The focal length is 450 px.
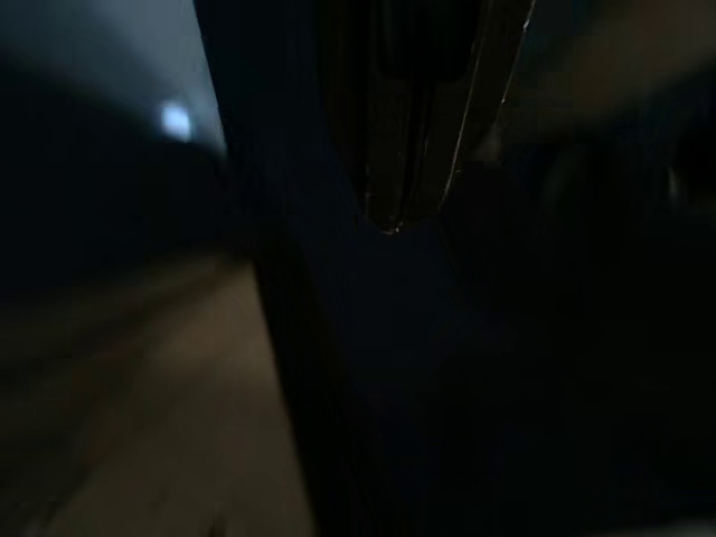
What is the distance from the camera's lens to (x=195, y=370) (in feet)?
2.856

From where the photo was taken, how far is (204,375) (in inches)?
34.25

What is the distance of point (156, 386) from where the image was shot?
84.5cm

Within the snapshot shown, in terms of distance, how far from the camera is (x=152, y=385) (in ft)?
2.754

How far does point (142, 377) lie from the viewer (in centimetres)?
81.7

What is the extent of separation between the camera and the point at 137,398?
822 mm
